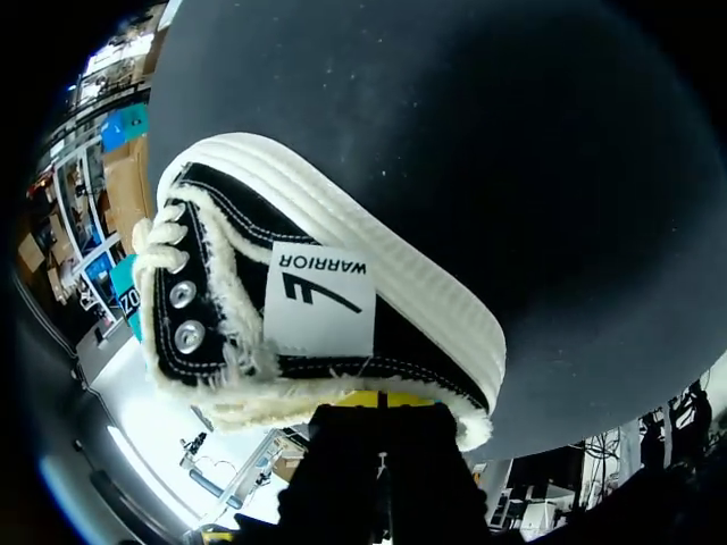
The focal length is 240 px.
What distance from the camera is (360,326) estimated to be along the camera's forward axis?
2.96 inches

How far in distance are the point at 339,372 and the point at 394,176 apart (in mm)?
79

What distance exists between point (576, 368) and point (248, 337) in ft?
0.507

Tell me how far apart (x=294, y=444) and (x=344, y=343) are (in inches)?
58.20

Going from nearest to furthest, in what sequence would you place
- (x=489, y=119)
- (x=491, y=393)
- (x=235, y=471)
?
(x=489, y=119), (x=491, y=393), (x=235, y=471)

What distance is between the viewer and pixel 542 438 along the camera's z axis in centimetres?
13.7

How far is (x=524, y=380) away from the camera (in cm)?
11.6

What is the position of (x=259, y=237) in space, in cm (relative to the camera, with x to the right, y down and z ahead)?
(-4.6, -2.0, 8.2)

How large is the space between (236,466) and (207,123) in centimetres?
172.7

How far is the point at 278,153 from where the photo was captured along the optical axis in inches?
3.87

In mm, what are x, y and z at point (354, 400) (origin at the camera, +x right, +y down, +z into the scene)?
(-9, 42, 84)

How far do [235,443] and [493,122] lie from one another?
1773 mm

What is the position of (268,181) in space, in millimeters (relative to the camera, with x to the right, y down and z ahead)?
(-48, -47, 89)

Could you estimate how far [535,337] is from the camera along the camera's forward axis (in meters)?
0.099

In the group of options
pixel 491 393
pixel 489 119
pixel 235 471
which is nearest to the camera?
pixel 489 119

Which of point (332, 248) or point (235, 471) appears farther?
point (235, 471)

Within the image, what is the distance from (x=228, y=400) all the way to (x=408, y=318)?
2.48 inches

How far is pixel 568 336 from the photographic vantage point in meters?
0.088

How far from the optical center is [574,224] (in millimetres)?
66

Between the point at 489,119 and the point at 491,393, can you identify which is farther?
the point at 491,393

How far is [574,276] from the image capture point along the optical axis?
75 millimetres

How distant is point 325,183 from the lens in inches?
4.07
